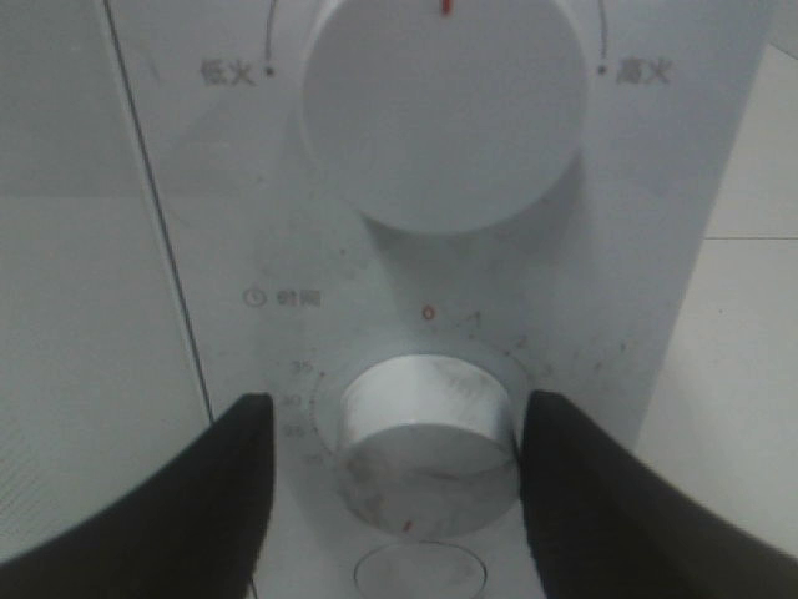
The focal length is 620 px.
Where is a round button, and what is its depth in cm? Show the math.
Location: (442, 119)
Edges: (302, 116), (582, 116)
Apparent size = 582 − 302 = 280 px
Real size ≈ 3.7 cm
Depth = focal length × real size / apparent size = 620 × 3.7 / 280 = 8.2 cm
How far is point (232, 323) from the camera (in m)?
0.124
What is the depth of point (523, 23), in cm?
7.7
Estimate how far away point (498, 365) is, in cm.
12.8
